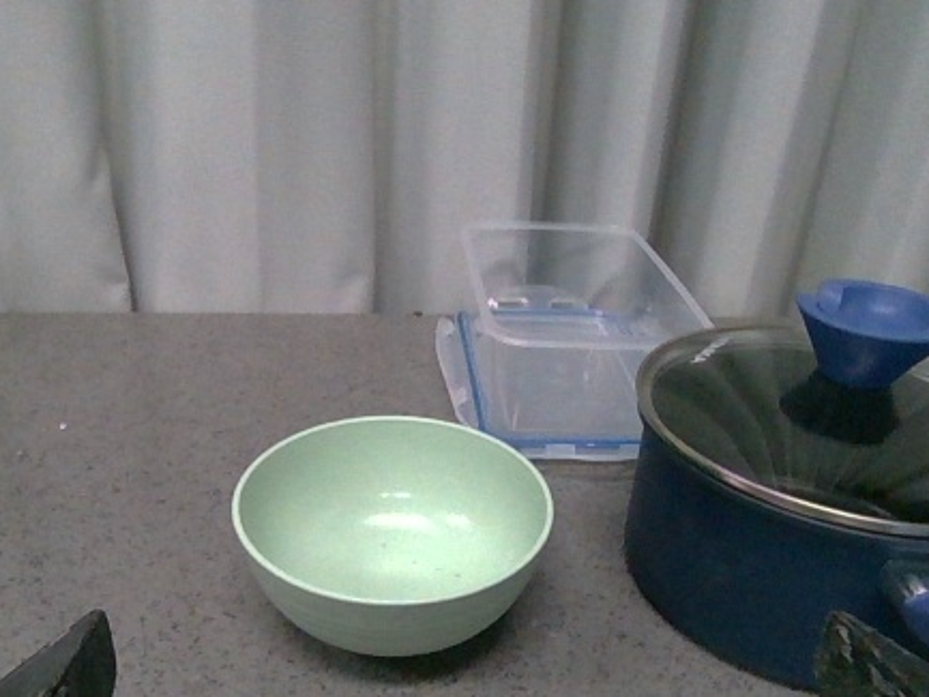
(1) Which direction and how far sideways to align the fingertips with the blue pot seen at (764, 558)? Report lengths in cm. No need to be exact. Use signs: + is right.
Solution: 14
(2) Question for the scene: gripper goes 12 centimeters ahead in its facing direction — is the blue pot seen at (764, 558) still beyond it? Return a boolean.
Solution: true
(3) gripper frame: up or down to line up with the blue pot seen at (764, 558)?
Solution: down
